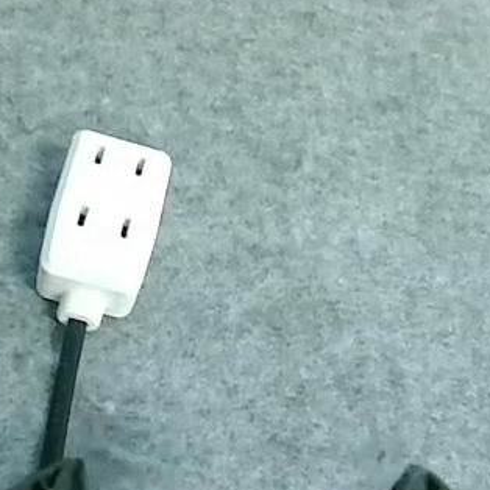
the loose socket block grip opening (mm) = 31
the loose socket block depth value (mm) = 195
